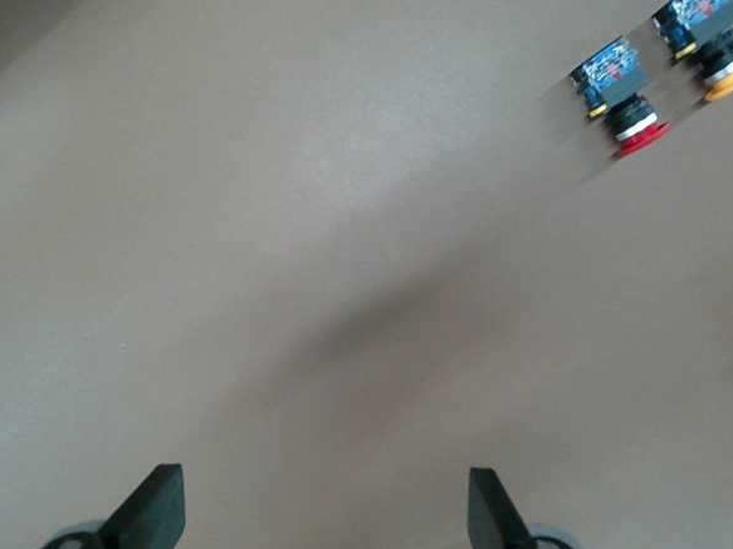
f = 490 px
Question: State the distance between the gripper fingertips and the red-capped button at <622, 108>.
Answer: I estimate 13.8 inches.

